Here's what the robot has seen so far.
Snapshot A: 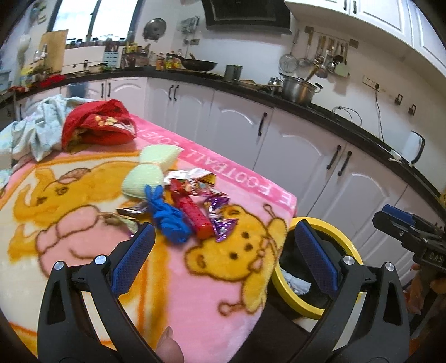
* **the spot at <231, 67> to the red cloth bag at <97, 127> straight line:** 115.1cm
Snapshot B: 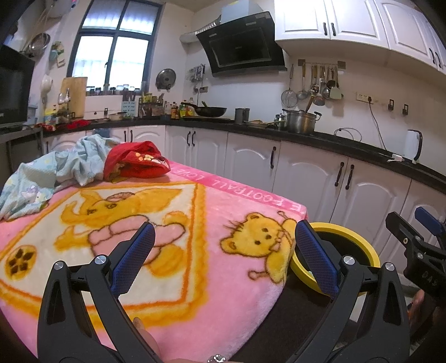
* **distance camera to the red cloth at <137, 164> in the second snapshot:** 51.5cm
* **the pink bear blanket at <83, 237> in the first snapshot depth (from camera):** 17.5cm
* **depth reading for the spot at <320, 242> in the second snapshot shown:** 8.1cm
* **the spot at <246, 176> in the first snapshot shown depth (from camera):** 42.3cm
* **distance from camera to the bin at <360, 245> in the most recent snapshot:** 34.8cm
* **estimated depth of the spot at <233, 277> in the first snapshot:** 19.7cm
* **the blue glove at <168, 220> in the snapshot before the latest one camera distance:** 20.9cm
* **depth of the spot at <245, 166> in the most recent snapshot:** 111.2cm
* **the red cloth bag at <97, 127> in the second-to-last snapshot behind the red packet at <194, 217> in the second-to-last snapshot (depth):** 8.9cm
